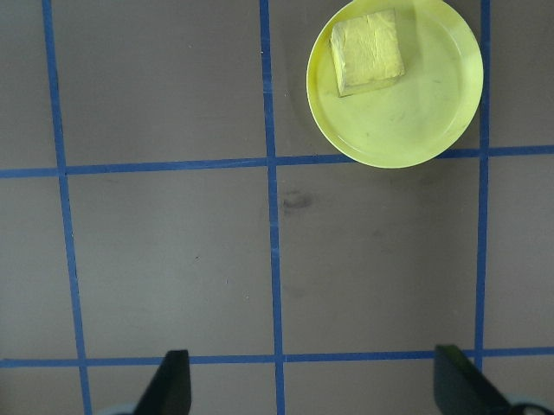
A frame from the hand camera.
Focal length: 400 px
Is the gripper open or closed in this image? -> The gripper is open, with its two dark fingers set well apart.
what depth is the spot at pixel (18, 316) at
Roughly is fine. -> About 490 millimeters
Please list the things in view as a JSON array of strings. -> ["yellow block", "yellow plate", "grey surface with blue grid lines", "dark gripper fingers"]
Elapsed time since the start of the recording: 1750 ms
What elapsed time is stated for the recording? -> 1750 ms
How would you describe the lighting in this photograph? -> The lighting is fairly dim, yet the scene remains clearly visible.
